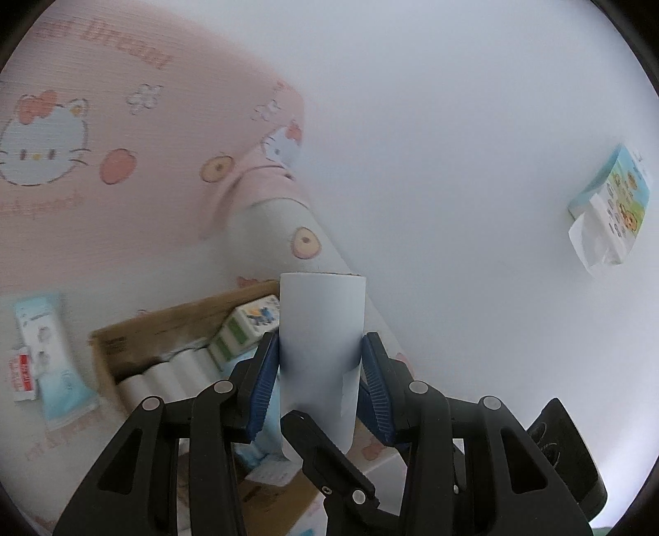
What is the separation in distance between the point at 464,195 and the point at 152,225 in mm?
621

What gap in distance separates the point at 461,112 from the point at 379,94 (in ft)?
0.63

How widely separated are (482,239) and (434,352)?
24.8 centimetres

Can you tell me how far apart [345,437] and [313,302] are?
0.07 metres

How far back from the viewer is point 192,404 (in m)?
0.07

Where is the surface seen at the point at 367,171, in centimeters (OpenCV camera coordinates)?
(9.1, -21.6, 49.9)

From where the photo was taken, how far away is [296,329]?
10.7 cm

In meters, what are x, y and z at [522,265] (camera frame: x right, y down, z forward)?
(0.390, -0.017, 0.388)

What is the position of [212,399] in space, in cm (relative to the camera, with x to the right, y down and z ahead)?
(-3.6, 4.0, 6.8)

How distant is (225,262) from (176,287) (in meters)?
0.12

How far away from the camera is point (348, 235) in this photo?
522 mm

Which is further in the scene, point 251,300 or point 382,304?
point 382,304

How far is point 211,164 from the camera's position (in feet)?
1.48

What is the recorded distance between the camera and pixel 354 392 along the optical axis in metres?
0.11

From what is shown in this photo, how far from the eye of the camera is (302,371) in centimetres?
10.5

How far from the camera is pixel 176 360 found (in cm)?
27.9

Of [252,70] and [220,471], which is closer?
[220,471]

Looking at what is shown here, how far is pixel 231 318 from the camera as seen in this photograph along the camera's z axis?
0.33 metres

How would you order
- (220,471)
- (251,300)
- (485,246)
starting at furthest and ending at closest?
(485,246) → (251,300) → (220,471)

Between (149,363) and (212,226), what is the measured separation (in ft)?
1.06

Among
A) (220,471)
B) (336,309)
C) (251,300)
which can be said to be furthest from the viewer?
(251,300)

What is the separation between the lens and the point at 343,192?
52.1cm
